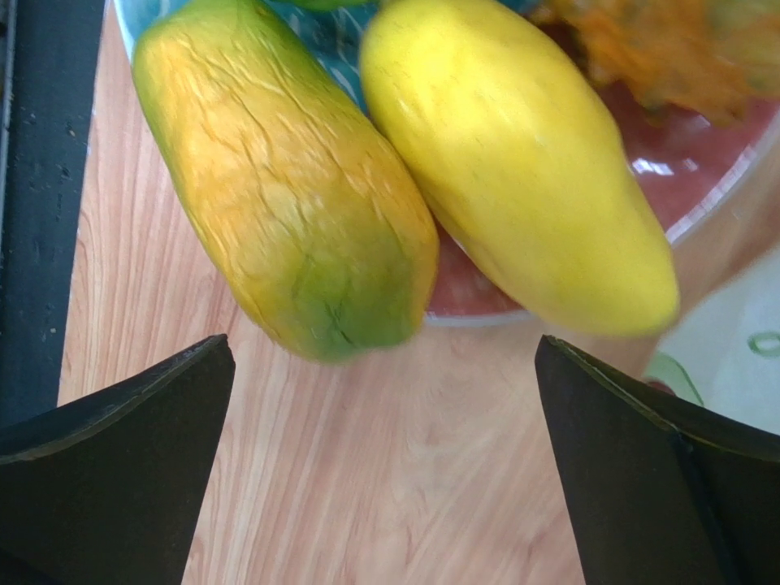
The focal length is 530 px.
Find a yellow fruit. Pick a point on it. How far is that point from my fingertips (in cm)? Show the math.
Where the fingertips would meet: at (382, 351), depth: about 14.9 cm
Yellow fruit: at (310, 218), depth: about 12.5 cm
Forward = object depth - fingertip depth = 12.5 - 14.9 = -2.4 cm
Right of the fingertips: about -1.7 cm
Down from the fingertips: about -3.4 cm
Total distance = sqrt(forward^2 + right^2 + down^2) = sqrt((-2.4)^2 + (-1.7)^2 + (-3.4)^2) = 4.5 cm
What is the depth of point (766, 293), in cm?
22.0
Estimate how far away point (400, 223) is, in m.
0.132
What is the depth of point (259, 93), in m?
0.127
